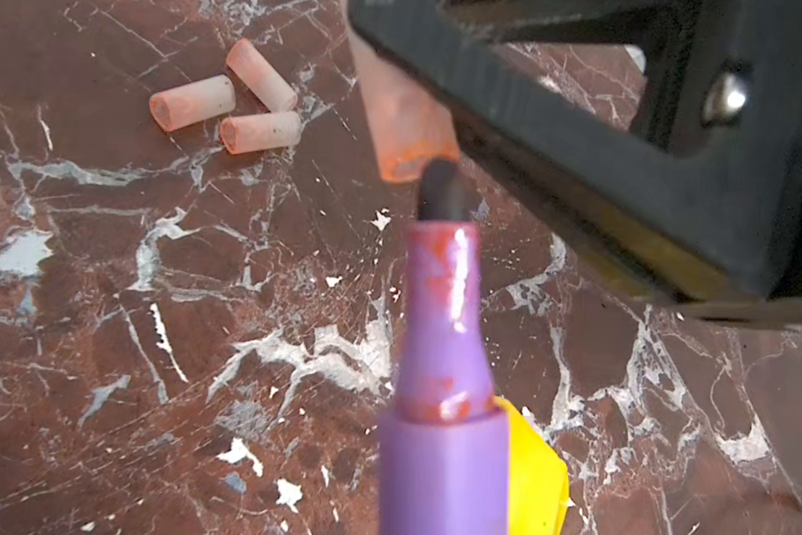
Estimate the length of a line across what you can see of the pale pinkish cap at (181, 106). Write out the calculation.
Actual span ~ 3.8 cm
Edges: (153, 116), (233, 89)
Apparent span = sqrt((233 - 153)**2 + (116 - 89)**2) = 84 px
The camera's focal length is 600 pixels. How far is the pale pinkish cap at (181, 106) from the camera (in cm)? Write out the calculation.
Distance = focal length * actual span / apparent span = 600 * 3.8 / 84 = 27.1 cm
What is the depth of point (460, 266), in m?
0.061
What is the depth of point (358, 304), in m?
0.282
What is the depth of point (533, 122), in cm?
9.5
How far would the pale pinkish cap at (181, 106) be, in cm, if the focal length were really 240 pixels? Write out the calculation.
Distance = focal length * actual span / apparent span = 240 * 3.8 / 84 = 10.9 cm
